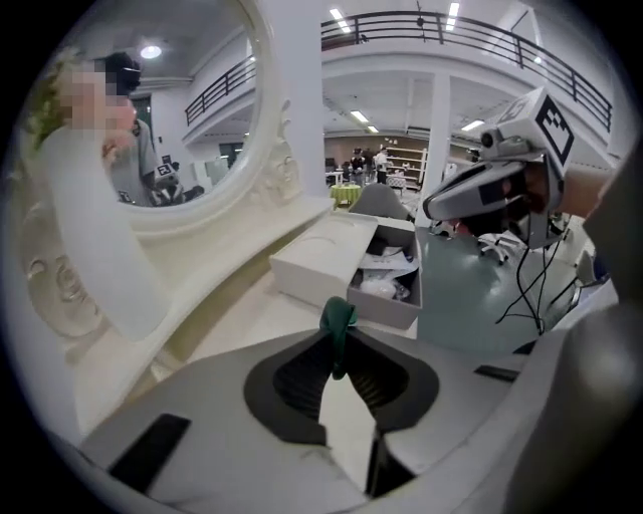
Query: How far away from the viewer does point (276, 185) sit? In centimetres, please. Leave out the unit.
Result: 40.2
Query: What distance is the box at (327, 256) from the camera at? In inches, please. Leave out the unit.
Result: 10.0
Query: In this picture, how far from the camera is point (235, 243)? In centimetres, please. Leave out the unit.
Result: 27.6
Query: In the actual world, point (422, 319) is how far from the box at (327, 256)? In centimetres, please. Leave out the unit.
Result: 107.7
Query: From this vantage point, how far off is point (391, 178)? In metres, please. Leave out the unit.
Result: 3.775
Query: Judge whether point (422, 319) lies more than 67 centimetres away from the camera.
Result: yes
